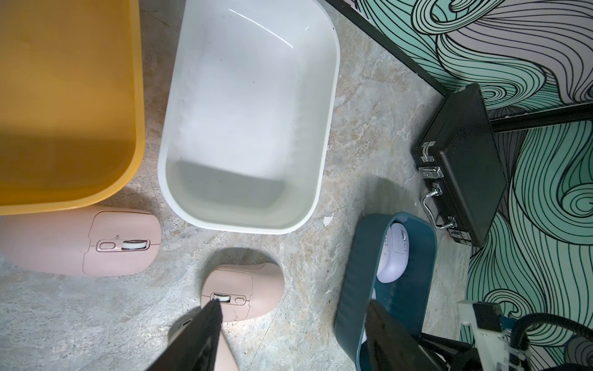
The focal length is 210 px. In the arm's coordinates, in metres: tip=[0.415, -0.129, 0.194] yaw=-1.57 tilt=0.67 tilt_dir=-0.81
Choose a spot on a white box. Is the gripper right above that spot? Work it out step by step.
White box: at (240, 226)
Spot straight below the gripper: (219, 230)
Offset right in the picture ≈ 0.009 m
Offset up in the picture ≈ 0.014 m
Picture right, in the arm's axes = (cos(yaw), sin(yaw)) = (cos(-1.57), sin(-1.57)) = (0.001, -1.000)
Picture up, in the arm's axes = (-sin(yaw), cos(yaw)) = (1.000, 0.001)
Move = offset right × picture right + offset up × picture up = 0.009 × (0.001, -1.000) + 0.014 × (1.000, 0.001) = (0.014, -0.009) m
Target = tip + move = (0.415, -0.129) + (0.014, -0.009) = (0.429, -0.138) m
Distance to move = √(0.014² + (-0.009)²) = 0.017 m
Lined up (within 0.02 m)? 0.017 < 0.02, so yes
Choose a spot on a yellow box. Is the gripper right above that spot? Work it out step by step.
Yellow box: at (63, 128)
Spot straight below the gripper: (219, 230)
Offset right in the picture ≈ -0.130 m
Offset up in the picture ≈ 0.099 m
Picture right, in the arm's axes = (cos(yaw), sin(yaw)) = (cos(-1.57), sin(-1.57)) = (0.001, -1.000)
Picture up, in the arm's axes = (-sin(yaw), cos(yaw)) = (1.000, 0.001)
Move = offset right × picture right + offset up × picture up = -0.130 × (0.001, -1.000) + 0.099 × (1.000, 0.001) = (0.099, 0.130) m
Target = tip + move = (0.415, -0.129) + (0.099, 0.130) = (0.514, 0.001) m
Distance to move = √(0.099² + 0.130²) = 0.163 m
Lined up (within 0.02 m)? 0.163 ≥ 0.02, so no
